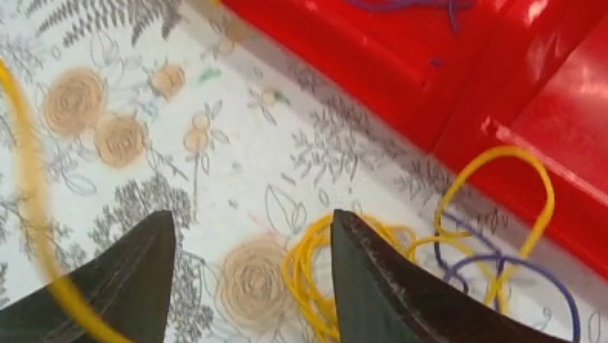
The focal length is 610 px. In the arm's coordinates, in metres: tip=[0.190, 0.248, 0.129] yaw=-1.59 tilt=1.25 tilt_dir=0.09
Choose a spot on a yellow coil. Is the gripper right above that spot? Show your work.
Yellow coil: pixel (306, 282)
Going straight down, the gripper lands at: (343, 288)
Error right in the picture: about -0.015 m
Error up in the picture: about 0.003 m
Picture right, in the arm's axes = (cos(yaw), sin(yaw)) = (cos(-1.59), sin(-1.59)) = (-0.019, -1.000)
Picture up, in the arm's axes = (-sin(yaw), cos(yaw)) = (1.000, -0.019)
Move = error right * picture right + error up * picture up = -0.015 * (-0.019, -1.000) + 0.003 * (1.000, -0.019) = (0.003, 0.015) m
New position = tip + move = (0.190, 0.248) + (0.003, 0.015) = (0.193, 0.263) m
Distance to move = sqrt(0.003^2 + 0.015^2) = 0.015 m
Lined up (within 0.02 m)? 0.015 < 0.02, so yes
